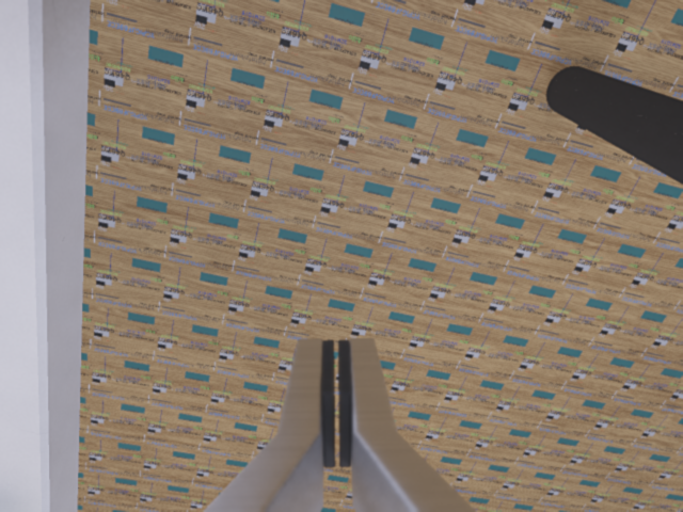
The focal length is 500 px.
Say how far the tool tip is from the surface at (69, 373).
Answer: I estimate 12.5 centimetres.
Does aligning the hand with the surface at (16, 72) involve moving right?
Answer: no
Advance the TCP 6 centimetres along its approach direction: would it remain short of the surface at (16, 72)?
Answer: no
